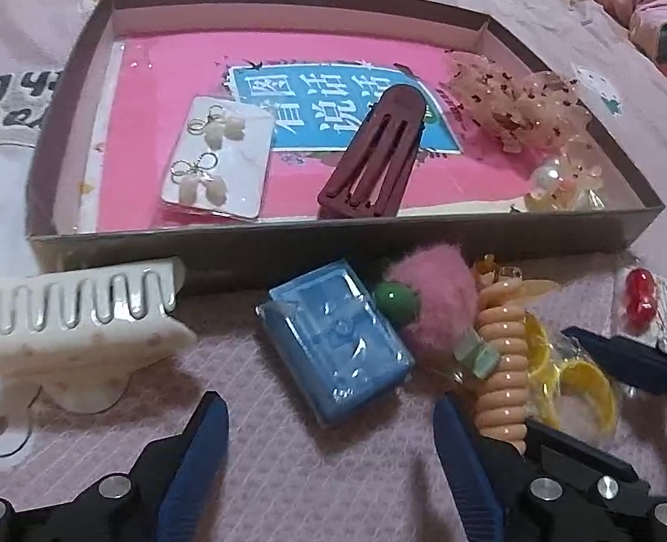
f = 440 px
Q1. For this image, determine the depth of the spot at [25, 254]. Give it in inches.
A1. 5.7 inches

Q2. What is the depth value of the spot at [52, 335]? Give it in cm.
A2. 10.0 centimeters

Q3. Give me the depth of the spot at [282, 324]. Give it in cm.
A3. 12.6 centimeters

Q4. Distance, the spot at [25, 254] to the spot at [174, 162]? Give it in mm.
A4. 73 millimeters

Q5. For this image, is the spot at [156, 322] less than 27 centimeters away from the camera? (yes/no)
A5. Yes

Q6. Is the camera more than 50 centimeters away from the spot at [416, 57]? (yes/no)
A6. No

